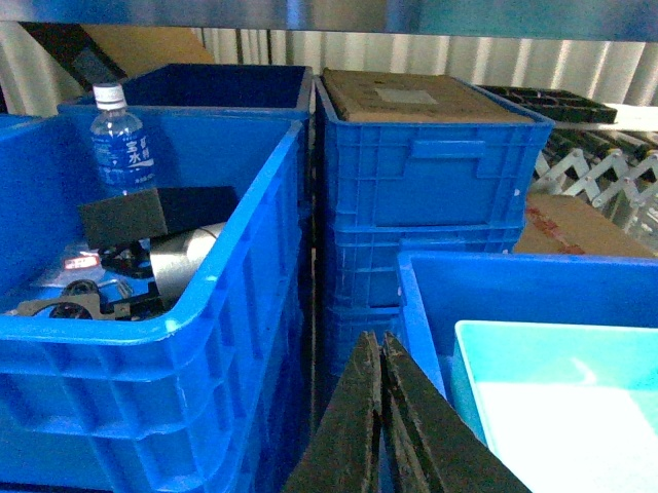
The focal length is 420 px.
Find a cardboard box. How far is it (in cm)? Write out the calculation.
Pixel: (364, 97)
Opposite edges: (330, 94), (498, 105)
Size in the image = sqrt((498 - 330)**2 + (105 - 94)**2) = 168 px
Physical size ~ 28.7 cm
Depth = focal length * physical size / size in the image = 420 * 28.7 / 168 = 71.8 cm
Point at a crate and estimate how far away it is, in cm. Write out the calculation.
Pixel: (394, 175)
Opposite edges: (324, 152), (539, 152)
Size in the image = 539 - 324 = 215 px
Physical size ~ 31.8 cm
Depth = focal length * physical size / size in the image = 420 * 31.8 / 215 = 62.1 cm
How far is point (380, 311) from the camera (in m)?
0.71
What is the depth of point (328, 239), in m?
0.66
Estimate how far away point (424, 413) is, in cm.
7.3
